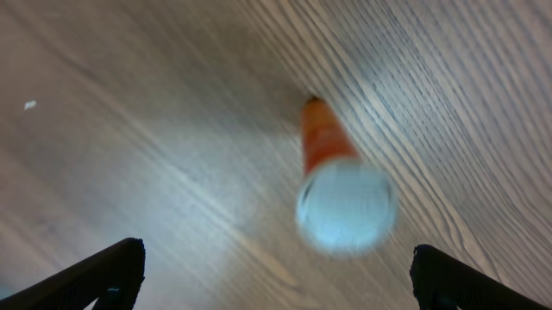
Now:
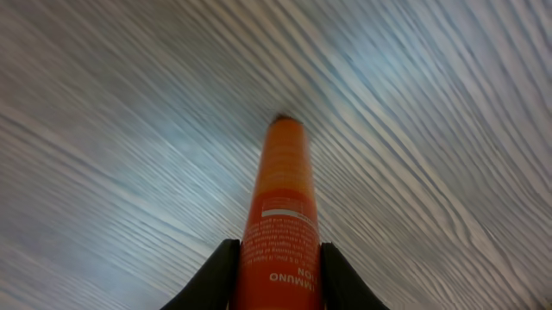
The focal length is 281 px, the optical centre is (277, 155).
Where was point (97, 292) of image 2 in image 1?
hidden
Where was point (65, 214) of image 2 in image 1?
[129, 192]
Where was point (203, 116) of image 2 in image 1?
[262, 119]
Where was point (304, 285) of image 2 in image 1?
moved
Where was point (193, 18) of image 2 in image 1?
[268, 48]
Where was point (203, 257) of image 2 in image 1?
[237, 242]
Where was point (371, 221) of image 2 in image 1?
hidden
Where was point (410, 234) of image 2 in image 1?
[413, 234]
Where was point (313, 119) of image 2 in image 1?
[344, 129]
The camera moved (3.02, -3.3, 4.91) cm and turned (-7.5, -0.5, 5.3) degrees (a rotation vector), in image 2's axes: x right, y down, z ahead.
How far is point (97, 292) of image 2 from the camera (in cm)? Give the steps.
Same point in image 1: hidden, so can't triangulate
Depth ≈ 25.5 cm
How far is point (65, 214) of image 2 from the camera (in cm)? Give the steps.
Same point in image 1: (129, 192)
Lens distortion: small
With the camera's turn undone = (129, 192) rotated by (7.5, 0.5, -5.3) degrees = (136, 168)
Shift in x = 136 - 65 = 71 px
Pixels from centre = 136 - 277 = -141 px
Depth = (focal length * move right - pixels from centre * move ahead) / shift = (281 * 3.02 - (-141) * 4.91) / 71 = (848.62 - (-692.31)) / 71 = 1540.93 / 71 = 21.7 cm
